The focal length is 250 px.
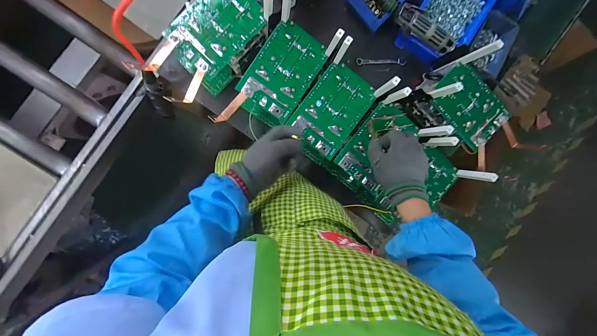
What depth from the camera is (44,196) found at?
1.867 ft

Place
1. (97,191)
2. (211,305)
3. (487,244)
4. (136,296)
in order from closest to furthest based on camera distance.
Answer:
(211,305), (136,296), (97,191), (487,244)

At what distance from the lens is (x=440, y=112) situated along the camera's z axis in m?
0.517

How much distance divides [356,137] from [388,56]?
267mm

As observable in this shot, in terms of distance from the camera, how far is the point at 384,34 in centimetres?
60.3

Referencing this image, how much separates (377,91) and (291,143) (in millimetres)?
206

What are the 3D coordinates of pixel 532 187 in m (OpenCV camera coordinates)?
(1.350, 0.109, 1.448)

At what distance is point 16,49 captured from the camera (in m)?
1.038

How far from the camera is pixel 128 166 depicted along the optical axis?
1.267m

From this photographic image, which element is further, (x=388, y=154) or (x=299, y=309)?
(x=388, y=154)

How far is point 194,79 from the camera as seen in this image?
0.462 meters

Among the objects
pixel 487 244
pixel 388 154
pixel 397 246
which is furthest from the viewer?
pixel 487 244

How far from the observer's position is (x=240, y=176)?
1.265ft

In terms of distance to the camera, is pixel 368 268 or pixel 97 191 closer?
pixel 368 268

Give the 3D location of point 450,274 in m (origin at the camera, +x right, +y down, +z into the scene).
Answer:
(0.201, 0.140, 0.333)

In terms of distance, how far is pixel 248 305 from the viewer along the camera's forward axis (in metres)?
0.188

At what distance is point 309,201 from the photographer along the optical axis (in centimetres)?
45.5

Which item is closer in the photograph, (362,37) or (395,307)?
(395,307)

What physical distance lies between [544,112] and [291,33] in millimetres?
1680

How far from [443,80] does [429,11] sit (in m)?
0.207

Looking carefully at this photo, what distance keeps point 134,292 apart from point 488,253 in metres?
1.801

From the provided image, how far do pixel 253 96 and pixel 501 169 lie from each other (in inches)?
61.79

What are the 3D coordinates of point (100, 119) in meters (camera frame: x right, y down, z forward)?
(-0.471, -0.115, 0.599)
